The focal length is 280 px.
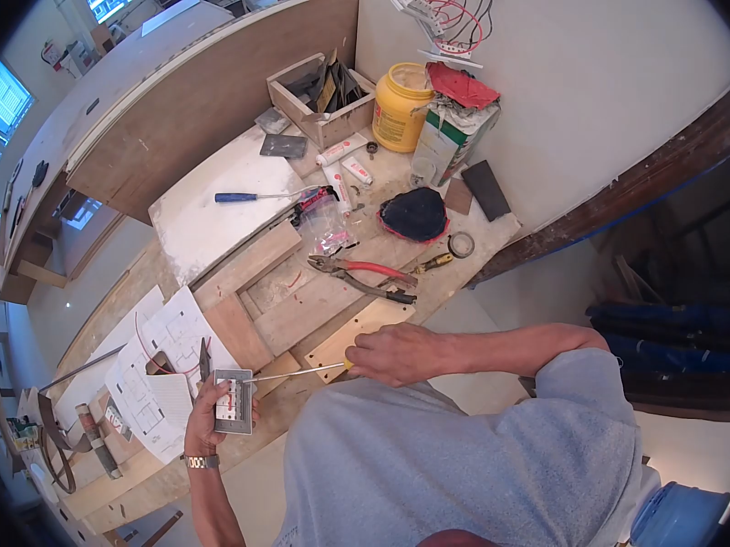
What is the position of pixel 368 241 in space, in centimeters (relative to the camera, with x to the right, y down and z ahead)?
(0.8, -7.0, 61.6)

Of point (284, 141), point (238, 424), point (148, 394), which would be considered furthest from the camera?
point (284, 141)

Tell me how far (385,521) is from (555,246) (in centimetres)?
76.3

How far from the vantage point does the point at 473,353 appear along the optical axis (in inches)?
13.61

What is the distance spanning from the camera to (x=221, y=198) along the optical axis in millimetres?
609

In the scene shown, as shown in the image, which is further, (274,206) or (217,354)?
(274,206)

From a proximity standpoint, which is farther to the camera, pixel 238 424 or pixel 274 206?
pixel 274 206

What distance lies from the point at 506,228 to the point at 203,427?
2.703ft

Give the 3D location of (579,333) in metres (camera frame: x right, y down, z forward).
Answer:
(0.319, 0.090, 0.321)

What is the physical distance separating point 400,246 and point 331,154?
0.29 metres

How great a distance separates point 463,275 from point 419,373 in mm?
368

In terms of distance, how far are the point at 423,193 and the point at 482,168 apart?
19.8 centimetres

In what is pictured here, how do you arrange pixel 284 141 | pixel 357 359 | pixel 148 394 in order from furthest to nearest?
1. pixel 284 141
2. pixel 148 394
3. pixel 357 359

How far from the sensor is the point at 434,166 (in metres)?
0.62

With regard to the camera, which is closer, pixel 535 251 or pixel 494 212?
pixel 494 212

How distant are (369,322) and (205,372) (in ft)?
1.25

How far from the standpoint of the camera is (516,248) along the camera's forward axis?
0.80 m

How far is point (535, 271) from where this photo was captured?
1726 millimetres

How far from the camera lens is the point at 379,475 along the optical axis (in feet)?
0.75

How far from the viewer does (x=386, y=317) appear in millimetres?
606

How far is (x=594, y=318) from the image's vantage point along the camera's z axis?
169.2cm

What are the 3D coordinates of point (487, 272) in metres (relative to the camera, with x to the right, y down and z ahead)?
(0.496, -0.005, 1.067)

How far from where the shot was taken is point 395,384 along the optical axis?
1.215ft
